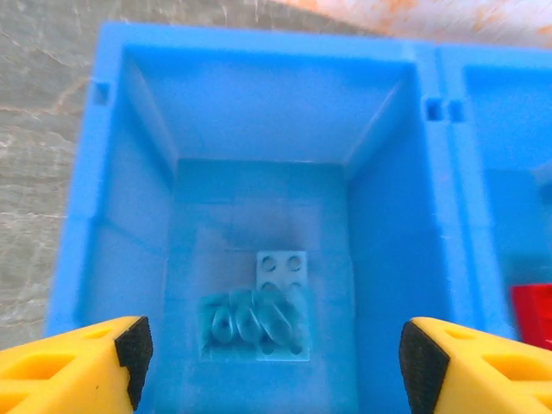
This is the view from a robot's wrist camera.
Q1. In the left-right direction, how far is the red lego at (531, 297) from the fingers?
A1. 0.167 m right, roughly.

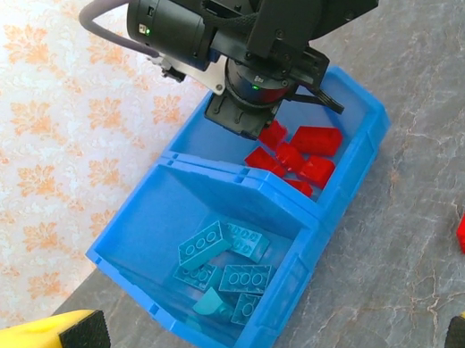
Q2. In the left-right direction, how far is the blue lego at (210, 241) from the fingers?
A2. 0.078 m left, roughly.

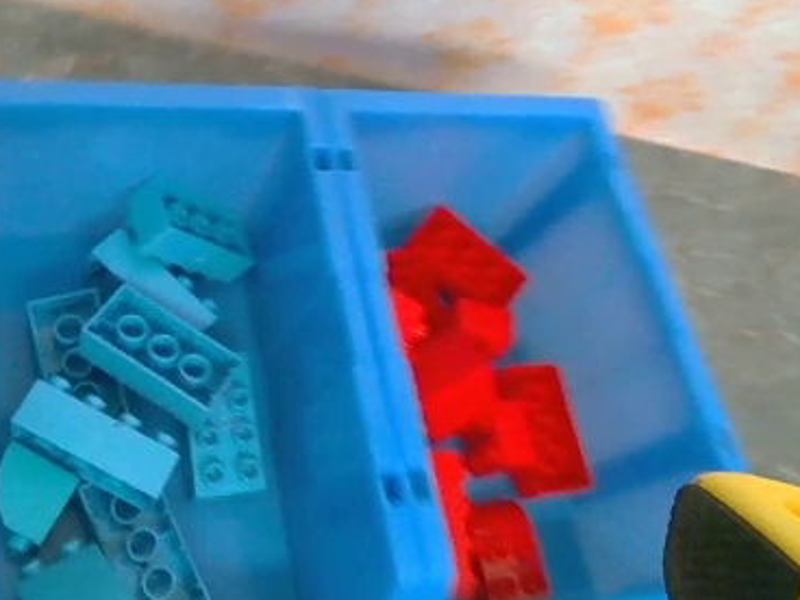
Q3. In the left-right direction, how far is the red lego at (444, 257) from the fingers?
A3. 0.068 m right, roughly.

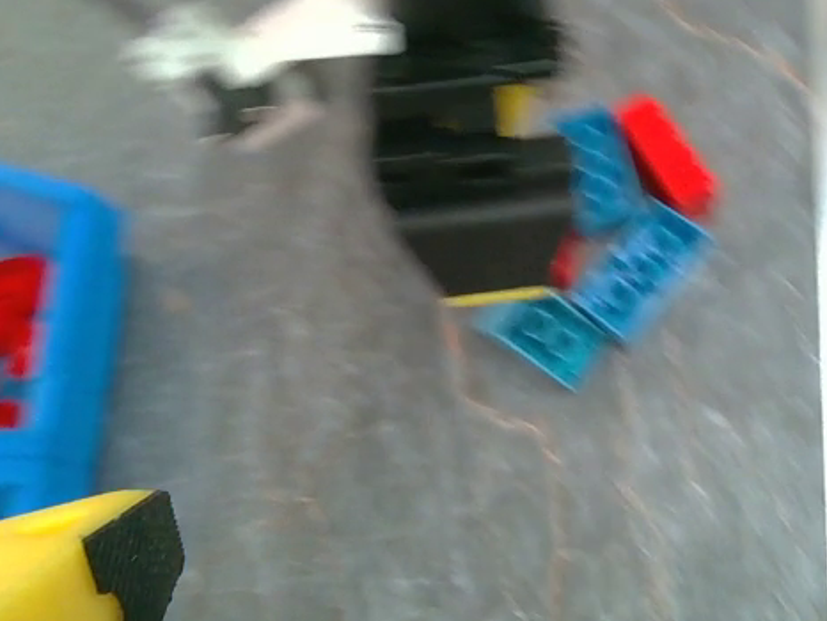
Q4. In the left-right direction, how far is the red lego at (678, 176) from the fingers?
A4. 0.077 m right, roughly.

